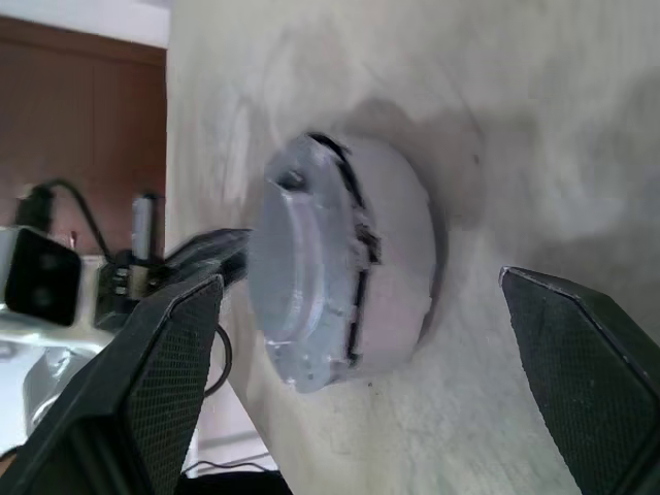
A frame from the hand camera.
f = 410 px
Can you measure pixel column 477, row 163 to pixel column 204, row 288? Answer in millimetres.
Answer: 77mm or so.
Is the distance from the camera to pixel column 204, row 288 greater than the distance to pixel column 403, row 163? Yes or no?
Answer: No
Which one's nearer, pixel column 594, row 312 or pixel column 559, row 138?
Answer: It looks like pixel column 594, row 312 is nearer.
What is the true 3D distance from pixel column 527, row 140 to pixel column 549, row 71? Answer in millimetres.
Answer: It comes to 15mm.
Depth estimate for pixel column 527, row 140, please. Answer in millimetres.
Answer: Maybe 96mm.
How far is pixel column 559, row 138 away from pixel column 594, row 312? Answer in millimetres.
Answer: approx 41mm
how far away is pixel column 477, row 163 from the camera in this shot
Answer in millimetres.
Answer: I'd estimate 109mm.
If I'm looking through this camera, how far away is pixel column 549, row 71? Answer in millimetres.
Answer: 90mm or so.
